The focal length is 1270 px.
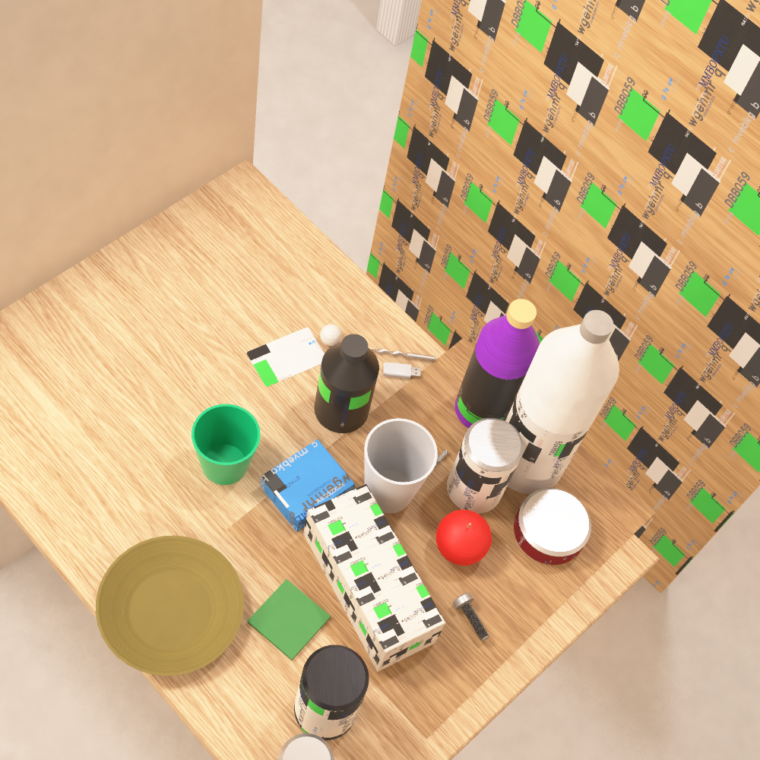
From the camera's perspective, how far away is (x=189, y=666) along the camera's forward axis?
132.3 cm

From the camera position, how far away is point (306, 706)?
1.251 meters

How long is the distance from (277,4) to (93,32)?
1.563 meters

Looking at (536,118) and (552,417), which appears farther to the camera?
(536,118)

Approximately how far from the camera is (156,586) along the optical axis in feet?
4.526

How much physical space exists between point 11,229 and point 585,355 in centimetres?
65.7

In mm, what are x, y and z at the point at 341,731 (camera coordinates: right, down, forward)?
(-39, 361, 1303)

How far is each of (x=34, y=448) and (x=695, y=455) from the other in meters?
0.971

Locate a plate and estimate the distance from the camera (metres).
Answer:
[169,605], 1.371 metres

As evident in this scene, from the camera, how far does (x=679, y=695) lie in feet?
6.923

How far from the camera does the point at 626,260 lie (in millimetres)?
1750

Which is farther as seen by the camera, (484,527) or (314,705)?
(484,527)

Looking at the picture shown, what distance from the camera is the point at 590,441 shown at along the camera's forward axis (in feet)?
6.855

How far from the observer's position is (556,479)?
148.4 centimetres

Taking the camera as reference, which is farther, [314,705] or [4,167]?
[4,167]

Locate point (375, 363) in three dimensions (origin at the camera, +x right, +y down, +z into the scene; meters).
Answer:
(-0.006, -0.018, 1.428)

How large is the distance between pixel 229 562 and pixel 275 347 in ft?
0.964

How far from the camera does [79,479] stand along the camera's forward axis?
4.705ft
